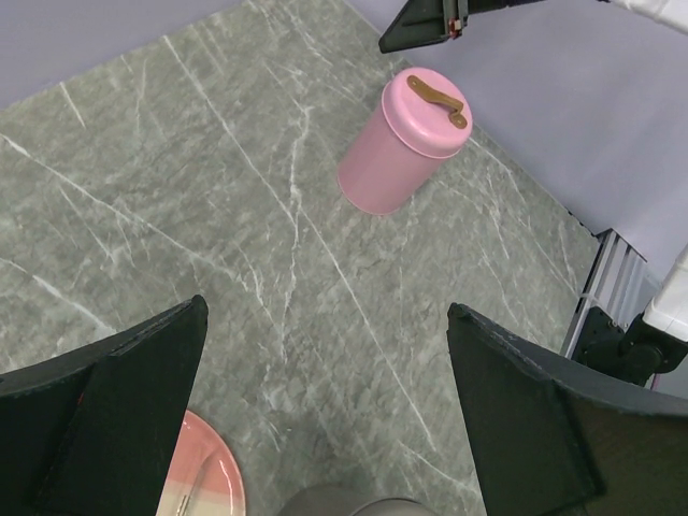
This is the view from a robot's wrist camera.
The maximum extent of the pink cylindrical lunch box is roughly 19.0 cm.
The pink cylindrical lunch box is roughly 9.4 cm across.
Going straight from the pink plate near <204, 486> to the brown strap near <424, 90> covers 44.6 cm.
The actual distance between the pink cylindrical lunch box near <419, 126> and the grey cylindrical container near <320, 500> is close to 36.9 cm.
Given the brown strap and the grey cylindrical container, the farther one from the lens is the brown strap.
